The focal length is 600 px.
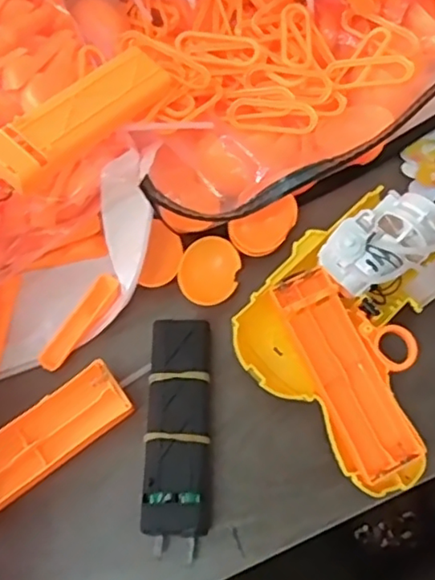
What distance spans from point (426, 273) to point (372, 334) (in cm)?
4.8

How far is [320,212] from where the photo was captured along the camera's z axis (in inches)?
15.14

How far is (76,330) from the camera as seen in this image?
0.35m

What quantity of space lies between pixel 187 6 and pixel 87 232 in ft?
0.54

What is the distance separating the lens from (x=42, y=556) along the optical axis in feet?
1.05

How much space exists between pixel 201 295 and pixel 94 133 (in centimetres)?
10.9

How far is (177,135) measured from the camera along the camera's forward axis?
13.95 inches

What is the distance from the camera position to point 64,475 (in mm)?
329

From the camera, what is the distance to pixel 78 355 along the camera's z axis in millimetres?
353

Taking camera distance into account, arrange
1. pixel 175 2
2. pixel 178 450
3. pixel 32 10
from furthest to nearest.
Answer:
1. pixel 175 2
2. pixel 32 10
3. pixel 178 450

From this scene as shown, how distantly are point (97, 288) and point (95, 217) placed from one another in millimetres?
43

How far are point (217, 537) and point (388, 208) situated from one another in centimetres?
19.8

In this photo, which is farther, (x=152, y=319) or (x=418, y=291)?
(x=152, y=319)

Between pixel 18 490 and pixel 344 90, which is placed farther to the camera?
pixel 344 90

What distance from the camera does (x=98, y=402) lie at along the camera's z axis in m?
0.33

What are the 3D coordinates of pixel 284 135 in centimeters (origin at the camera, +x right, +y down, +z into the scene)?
(4.1, -9.4, 35.6)

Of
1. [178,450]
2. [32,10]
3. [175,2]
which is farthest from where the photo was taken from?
[175,2]

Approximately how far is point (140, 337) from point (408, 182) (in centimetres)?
19.5

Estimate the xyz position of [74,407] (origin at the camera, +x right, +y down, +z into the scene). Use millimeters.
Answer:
(-77, 63, 331)

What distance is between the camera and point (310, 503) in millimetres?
322

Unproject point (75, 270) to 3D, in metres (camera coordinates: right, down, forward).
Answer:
(-0.088, -0.012, 0.374)

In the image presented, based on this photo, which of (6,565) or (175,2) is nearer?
(6,565)

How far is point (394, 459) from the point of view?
1.015ft
